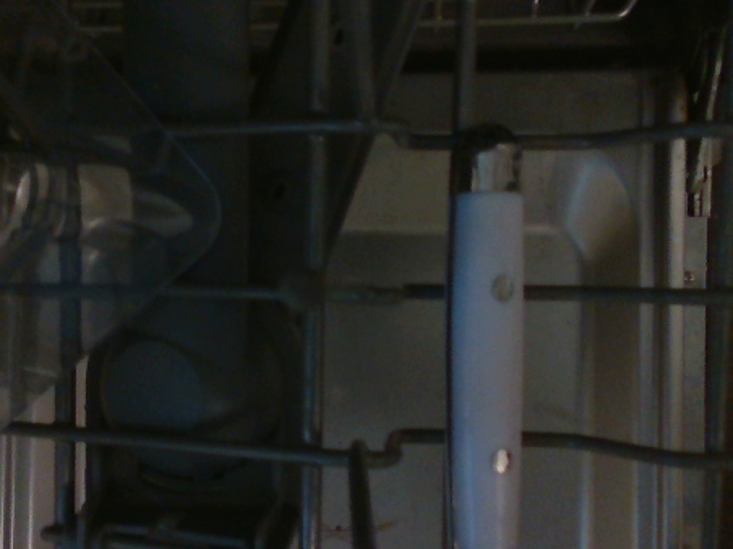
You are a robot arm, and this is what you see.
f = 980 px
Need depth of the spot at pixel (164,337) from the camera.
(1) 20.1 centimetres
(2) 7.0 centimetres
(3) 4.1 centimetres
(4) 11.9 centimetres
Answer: (1) 20.1 centimetres
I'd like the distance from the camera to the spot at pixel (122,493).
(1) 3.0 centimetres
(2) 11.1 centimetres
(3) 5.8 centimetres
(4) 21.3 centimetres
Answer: (4) 21.3 centimetres
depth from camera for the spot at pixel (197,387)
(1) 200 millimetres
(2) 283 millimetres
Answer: (1) 200 millimetres
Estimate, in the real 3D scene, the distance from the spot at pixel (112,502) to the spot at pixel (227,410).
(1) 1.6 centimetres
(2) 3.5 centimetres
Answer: (2) 3.5 centimetres
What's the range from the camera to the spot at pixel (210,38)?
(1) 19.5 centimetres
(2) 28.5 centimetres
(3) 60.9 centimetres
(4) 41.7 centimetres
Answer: (1) 19.5 centimetres
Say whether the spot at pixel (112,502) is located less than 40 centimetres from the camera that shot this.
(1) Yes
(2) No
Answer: (1) Yes
